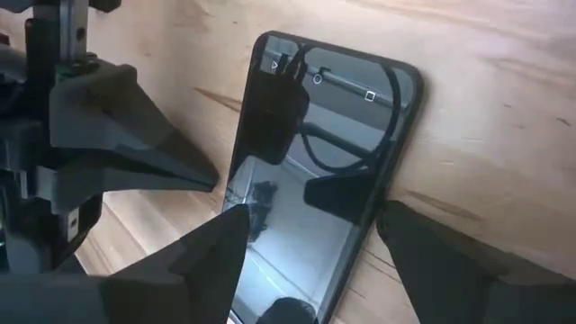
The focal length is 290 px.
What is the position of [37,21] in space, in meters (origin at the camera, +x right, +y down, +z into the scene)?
(-0.109, -0.062, 0.125)

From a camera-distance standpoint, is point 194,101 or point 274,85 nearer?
point 274,85

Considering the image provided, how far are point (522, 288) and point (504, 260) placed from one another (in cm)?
1.4

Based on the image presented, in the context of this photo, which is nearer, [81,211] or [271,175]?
[271,175]

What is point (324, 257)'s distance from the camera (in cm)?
11.9

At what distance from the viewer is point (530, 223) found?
0.08 metres

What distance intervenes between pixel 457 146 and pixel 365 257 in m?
0.05

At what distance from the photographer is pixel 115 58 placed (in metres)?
0.21

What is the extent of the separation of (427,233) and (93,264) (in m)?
0.35

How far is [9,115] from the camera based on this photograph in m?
0.13

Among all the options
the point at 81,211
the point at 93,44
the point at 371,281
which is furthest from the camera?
the point at 93,44

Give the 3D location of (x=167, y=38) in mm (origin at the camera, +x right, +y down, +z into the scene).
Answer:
(-70, -73, 167)

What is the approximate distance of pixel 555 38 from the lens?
0.07 meters

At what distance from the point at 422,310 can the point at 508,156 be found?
0.165 ft

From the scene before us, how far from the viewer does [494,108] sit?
82mm

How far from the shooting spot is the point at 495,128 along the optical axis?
0.272ft

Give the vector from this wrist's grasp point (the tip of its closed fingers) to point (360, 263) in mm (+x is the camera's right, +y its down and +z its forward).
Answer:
(18, 21, 7)

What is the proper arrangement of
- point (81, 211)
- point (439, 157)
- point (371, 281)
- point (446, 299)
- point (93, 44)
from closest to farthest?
point (446, 299)
point (439, 157)
point (371, 281)
point (81, 211)
point (93, 44)

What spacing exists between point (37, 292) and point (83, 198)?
0.15m

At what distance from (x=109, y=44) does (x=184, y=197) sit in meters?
0.13

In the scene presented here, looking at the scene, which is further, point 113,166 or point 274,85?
point 113,166

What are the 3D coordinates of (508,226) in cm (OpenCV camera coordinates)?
(6.5, 1.8, 8.5)

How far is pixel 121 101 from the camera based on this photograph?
15.5cm

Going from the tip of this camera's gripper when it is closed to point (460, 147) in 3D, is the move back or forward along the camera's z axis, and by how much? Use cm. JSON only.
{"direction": "back", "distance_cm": 2.0}

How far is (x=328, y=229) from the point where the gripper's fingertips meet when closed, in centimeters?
1.2

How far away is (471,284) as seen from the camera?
6.3 centimetres

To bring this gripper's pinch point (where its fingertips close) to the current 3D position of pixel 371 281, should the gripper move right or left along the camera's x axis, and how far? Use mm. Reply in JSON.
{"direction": "right", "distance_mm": 22}
